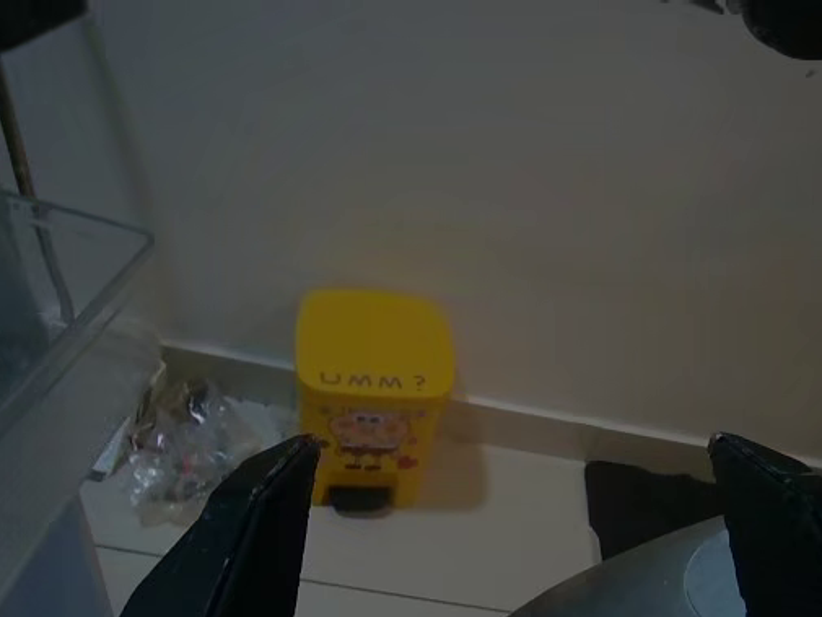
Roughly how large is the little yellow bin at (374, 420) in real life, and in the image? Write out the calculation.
True span ~ 34.0 cm
Opposite edges: (374, 292), (374, 508)
Span in the image = 508 - 292 = 216 px
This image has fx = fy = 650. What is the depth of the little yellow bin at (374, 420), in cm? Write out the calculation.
Depth = focal length * true span / span in the image = 650 * 34.0 / 216 = 102.3 cm
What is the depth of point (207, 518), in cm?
8.2
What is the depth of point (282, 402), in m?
1.16
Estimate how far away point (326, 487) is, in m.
1.02
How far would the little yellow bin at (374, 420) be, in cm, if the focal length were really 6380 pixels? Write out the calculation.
Depth = focal length * true span / span in the image = 6380 * 34.0 / 216 = 1004.3 cm
